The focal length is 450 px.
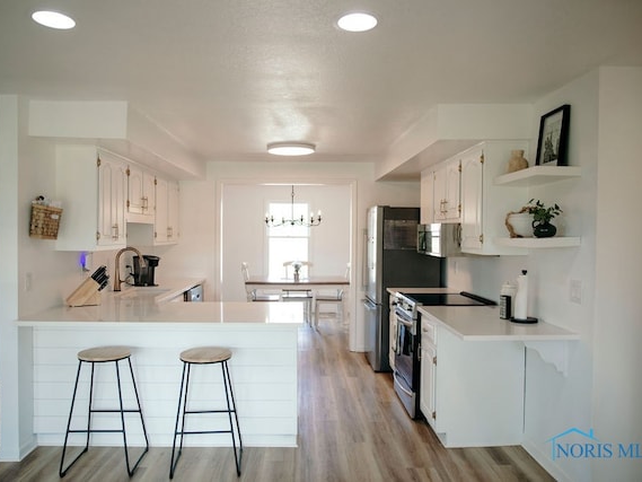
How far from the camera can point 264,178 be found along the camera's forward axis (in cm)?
543

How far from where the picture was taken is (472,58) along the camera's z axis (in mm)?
2222

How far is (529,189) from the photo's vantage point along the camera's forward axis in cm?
309

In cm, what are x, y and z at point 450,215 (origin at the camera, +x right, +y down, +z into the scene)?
(106, -21, 367)

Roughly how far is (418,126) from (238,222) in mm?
5174

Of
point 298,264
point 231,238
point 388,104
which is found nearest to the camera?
point 388,104

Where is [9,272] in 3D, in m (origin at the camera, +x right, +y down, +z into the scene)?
(-1.99, 0.20, 2.80)

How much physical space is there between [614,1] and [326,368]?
4055 millimetres

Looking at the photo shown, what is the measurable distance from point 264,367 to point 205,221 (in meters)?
2.84

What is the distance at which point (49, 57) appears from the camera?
2184 millimetres

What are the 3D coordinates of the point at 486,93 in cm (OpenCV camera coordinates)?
(101, -90, 276)

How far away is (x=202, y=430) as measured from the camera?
306cm

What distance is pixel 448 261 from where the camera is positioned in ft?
15.3

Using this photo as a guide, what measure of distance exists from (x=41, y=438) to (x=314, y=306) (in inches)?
169

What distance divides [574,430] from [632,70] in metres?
1.98

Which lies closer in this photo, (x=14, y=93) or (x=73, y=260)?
(x=14, y=93)

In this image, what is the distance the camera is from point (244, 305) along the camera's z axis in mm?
3580

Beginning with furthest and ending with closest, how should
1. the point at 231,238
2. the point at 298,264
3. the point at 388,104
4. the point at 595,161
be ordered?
1. the point at 231,238
2. the point at 298,264
3. the point at 388,104
4. the point at 595,161

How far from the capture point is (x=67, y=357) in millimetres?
3040

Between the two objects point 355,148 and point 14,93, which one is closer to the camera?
point 14,93

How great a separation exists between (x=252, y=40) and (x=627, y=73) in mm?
1957

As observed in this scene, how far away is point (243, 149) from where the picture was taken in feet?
15.0

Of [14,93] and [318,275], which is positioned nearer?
[14,93]
